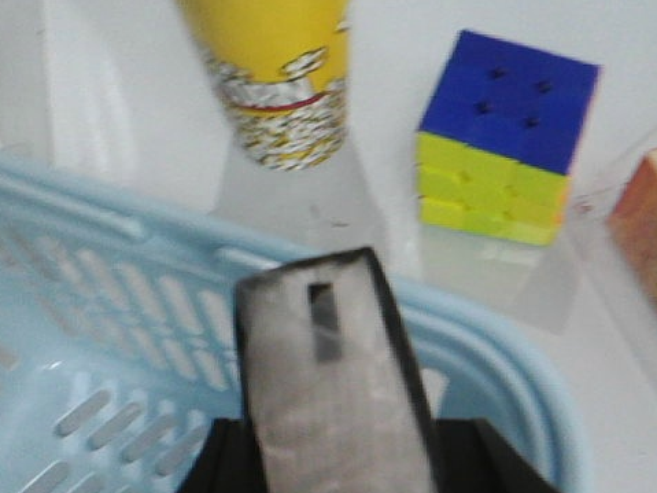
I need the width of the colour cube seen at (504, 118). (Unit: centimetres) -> Roughly 8.6 cm
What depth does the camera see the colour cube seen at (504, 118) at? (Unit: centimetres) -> Roughly 38.9 cm
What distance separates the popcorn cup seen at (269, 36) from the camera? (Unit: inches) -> Roughly 14.1 in
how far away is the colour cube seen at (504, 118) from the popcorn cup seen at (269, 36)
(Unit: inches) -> Roughly 5.5 in
